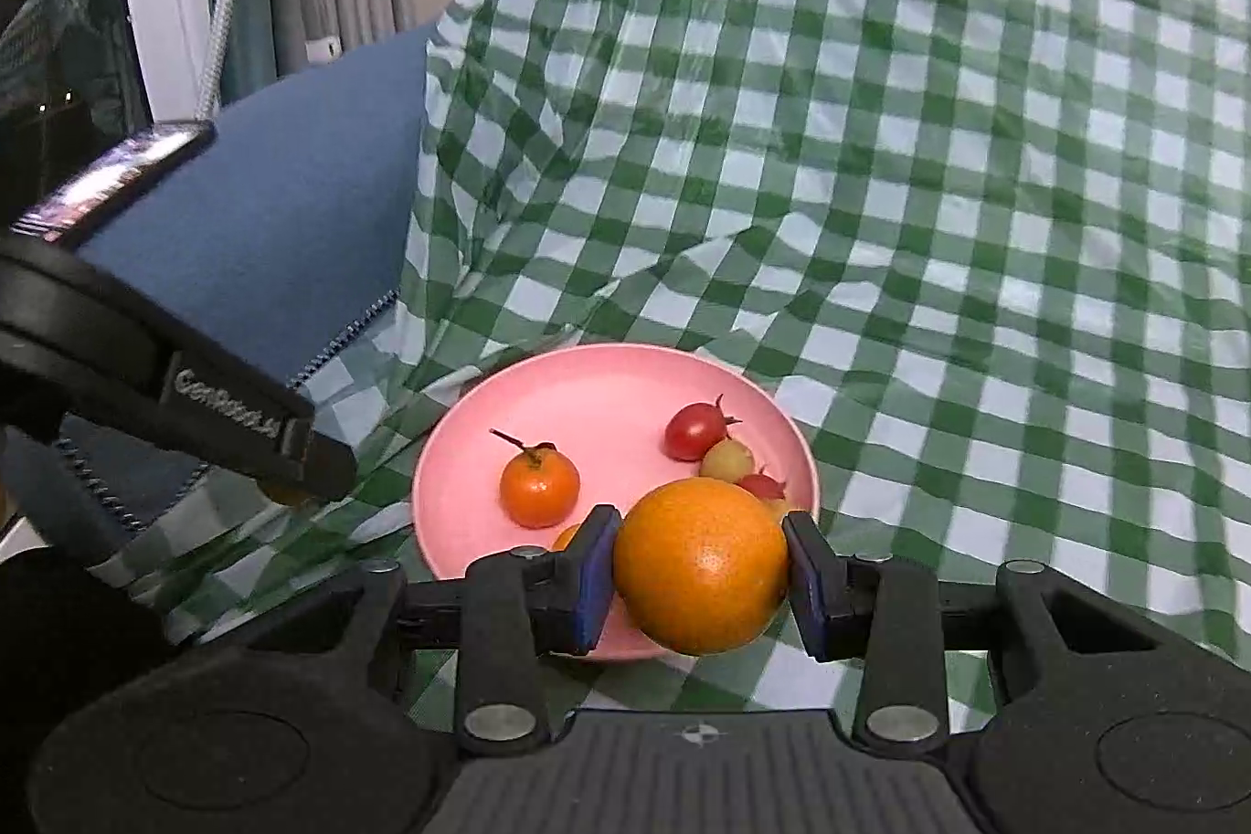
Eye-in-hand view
Would a robot be mistaken if it reported that the black phone appears right of the orange fruit at pixel (697, 550) in the camera image?
Yes
When handing tools across in bottom-to-top image order, which of the orange fruit at pixel (697, 550) or the black phone passes over first?
The orange fruit
After rotating the image 360 degrees, does the small yellow fruit at pixel (727, 459) appear to the left of the black phone?
No
Zoomed in at the bottom of this image and scrolling up, which of the orange fruit at pixel (697, 550) or the black phone comes into view first?
The orange fruit
Which side edge of the image, left or right, would the green checked cloth at pixel (1027, 133) reach first if pushed sideways along the shortest route out?
Right
